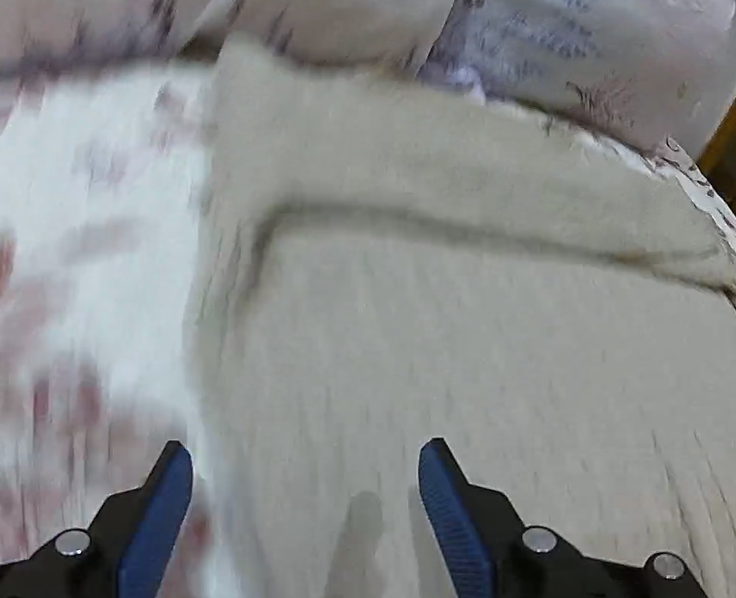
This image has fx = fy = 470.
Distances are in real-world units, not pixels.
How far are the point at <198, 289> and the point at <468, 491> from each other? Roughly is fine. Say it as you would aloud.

five inches

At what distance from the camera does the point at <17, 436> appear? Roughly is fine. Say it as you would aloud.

five inches

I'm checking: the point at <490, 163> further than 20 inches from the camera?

no

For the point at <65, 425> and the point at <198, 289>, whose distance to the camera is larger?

the point at <198, 289>

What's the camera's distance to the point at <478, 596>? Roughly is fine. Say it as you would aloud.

three inches

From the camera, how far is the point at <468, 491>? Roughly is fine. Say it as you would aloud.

four inches

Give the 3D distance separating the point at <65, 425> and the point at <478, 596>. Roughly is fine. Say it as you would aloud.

five inches

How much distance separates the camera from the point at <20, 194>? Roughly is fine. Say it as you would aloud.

seven inches

